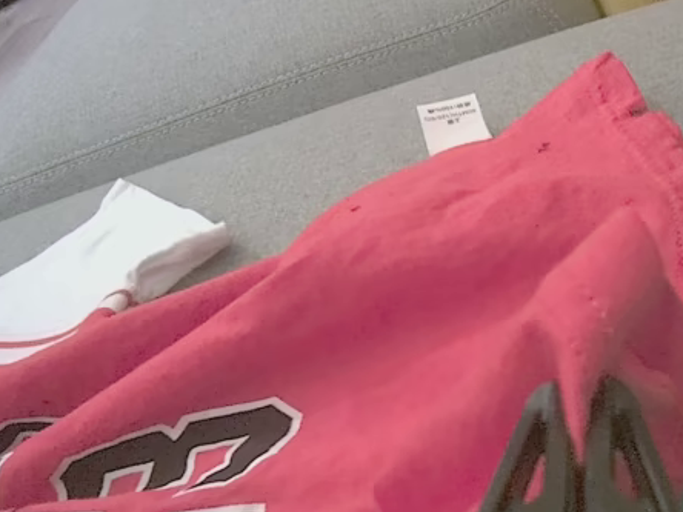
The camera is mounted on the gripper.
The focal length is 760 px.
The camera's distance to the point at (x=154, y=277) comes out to 31.9 cm.
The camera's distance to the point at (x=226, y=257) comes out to 33.3 cm.
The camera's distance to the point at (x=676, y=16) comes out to 36.5 cm.
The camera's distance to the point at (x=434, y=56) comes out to 59.2 cm.
